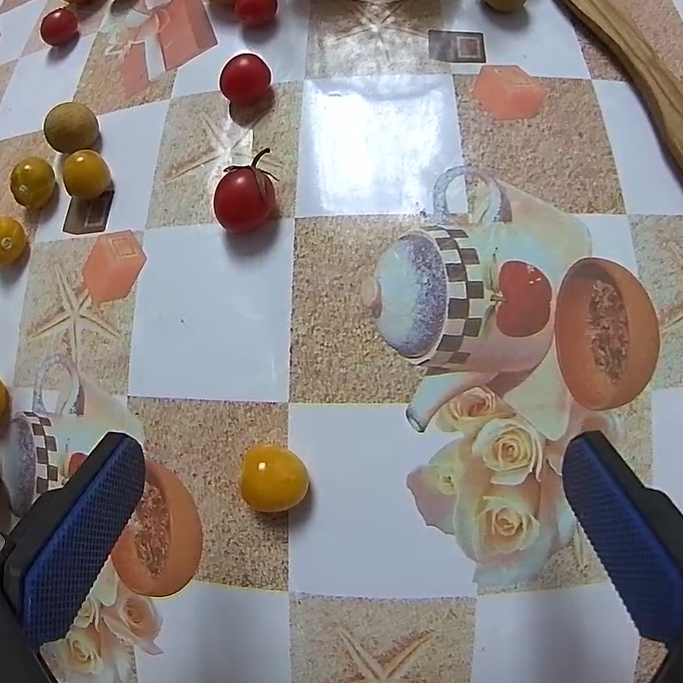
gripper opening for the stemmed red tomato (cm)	2
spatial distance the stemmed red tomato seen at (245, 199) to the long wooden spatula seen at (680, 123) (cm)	18
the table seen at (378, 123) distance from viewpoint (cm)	19
